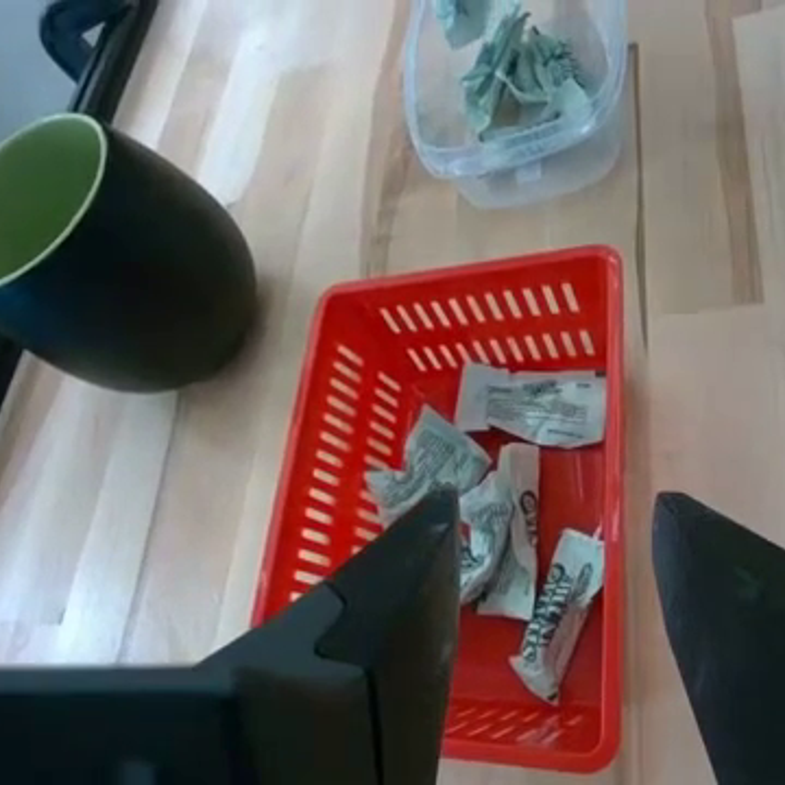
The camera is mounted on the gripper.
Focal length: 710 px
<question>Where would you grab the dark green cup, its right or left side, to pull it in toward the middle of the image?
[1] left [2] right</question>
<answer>2</answer>
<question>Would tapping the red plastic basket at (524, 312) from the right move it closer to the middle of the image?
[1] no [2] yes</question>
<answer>2</answer>
